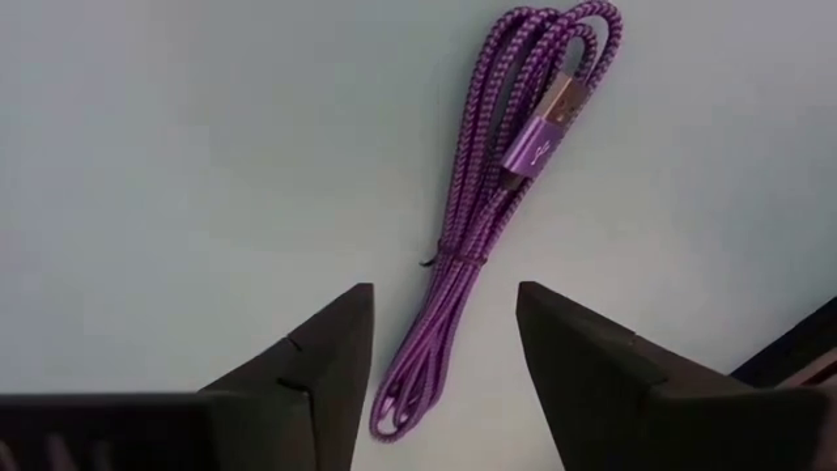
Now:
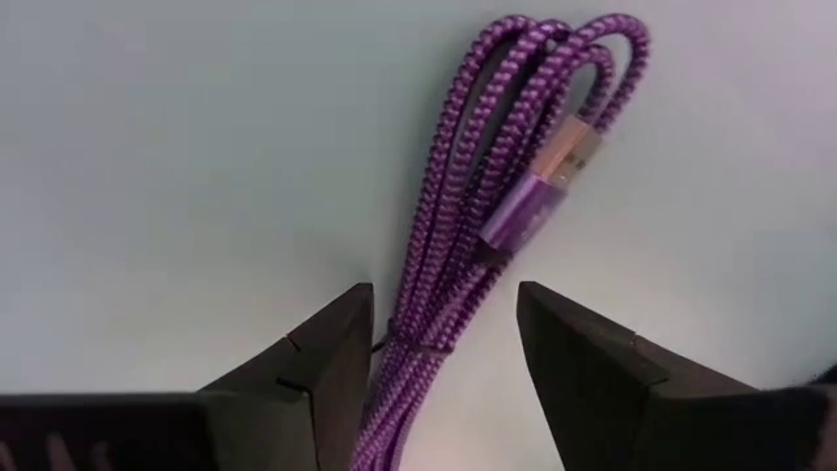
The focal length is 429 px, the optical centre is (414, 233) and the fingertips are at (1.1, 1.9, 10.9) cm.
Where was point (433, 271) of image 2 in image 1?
[469, 195]
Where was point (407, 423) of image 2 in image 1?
[454, 321]
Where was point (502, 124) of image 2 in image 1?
[514, 83]
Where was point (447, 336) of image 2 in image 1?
[481, 248]
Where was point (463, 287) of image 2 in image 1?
[491, 206]
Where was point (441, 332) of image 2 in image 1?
[476, 245]
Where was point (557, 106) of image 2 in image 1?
[557, 70]
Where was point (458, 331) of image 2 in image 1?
[489, 245]
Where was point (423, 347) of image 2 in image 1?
[463, 257]
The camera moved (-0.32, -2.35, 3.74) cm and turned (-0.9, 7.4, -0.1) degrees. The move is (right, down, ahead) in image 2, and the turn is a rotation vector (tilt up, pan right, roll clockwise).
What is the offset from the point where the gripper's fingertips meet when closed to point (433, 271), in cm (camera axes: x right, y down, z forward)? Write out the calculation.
Same point in image 1: (469, 195)
Lens distortion: small
Without the rotation = (469, 195) rotated by (0.9, -7.4, 0.1) degrees = (413, 189)
Disparity in y = 189 - 271 = -82 px
Pixels from centre = 189 - 233 = -44 px
Depth = (focal length · move down - pixels from centre · move ahead) / disparity = (429 · (-2.35) - (-44) · 3.74) / (-82) = (-1008.15 - (-164.56)) / (-82) = -843.59 / (-82) = 10.3 cm
Right of the camera = (x - centre x) · depth / focal length = (433 - 414) · 10.3 / 429 = 0.5 cm
Down from the camera = (y - centre y) · depth / focal length = (271 - 233) · 10.3 / 429 = 0.9 cm
Offset = (right, down, depth) - fingertips = (0.5, 0.9, 10.3) - (1.1, 1.9, 10.9) = (-0.6, -1.0, -0.6) cm
If I closed now, would that point be between the fingertips? maybe
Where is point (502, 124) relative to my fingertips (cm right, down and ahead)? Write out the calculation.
Same point in image 1: (514, 83)
Lens distortion: small
Without the rotation = (514, 83) rotated by (0.9, -7.4, 0.1) degrees = (458, 79)
Disparity in y = 79 - 124 = -45 px
Pixels from centre = 79 - 233 = -154 px
Depth = (focal length · move down - pixels from centre · move ahead) / disparity = (429 · (-2.35) - (-154) · 3.74) / (-45) = (-1008.15 - (-575.96)) / (-45) = -432.19 / (-45) = 9.6 cm
Right of the camera = (x - centre x) · depth / focal length = (502 - 414) · 9.6 / 429 = 2.0 cm
Down from the camera = (y - centre y) · depth / focal length = (124 - 233) · 9.6 / 429 = -2.4 cm
Offset = (right, down, depth) - fingertips = (2.0, -2.4, 9.6) - (1.1, 1.9, 10.9) = (0.9, -4.3, -1.3) cm
If I closed now, would that point be between the fingertips? no
